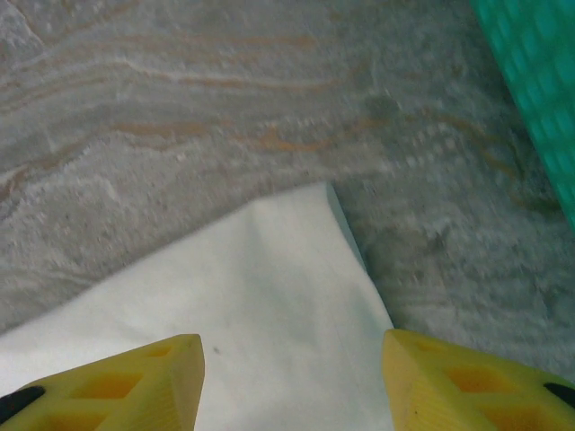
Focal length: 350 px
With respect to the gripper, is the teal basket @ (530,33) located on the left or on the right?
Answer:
Looks like right.
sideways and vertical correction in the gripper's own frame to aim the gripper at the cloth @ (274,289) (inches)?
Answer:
The gripper should go 0.3 inches left and 0.8 inches down.
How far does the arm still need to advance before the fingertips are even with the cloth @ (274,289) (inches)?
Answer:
Estimated 2.1 inches.
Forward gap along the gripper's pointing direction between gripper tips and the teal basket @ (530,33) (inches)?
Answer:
That'd be 1.5 inches.
